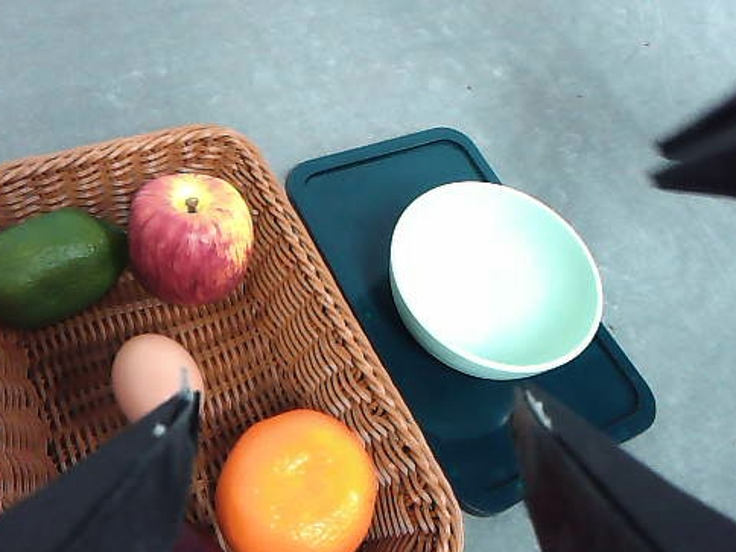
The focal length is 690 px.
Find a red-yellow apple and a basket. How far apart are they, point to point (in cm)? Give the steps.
Red-yellow apple: pixel (189, 228), depth: about 37.5 cm
Basket: pixel (28, 399), depth: about 36.9 cm
Difference in the image plane: about 12.3 cm
Depth difference = 37.5 - 36.9 = 0.6 cm
Straight-line distance = sqrt(difference in the image plane^2 + depth difference^2) = sqrt(12.3^2 + 0.6^2) = 12.3 cm
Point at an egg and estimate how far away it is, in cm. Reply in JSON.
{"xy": [152, 368], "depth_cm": 36.0}
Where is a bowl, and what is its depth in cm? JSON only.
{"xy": [498, 292], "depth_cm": 48.9}
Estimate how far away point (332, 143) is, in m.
0.547
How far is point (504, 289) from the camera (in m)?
0.490
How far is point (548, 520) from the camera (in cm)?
10.8
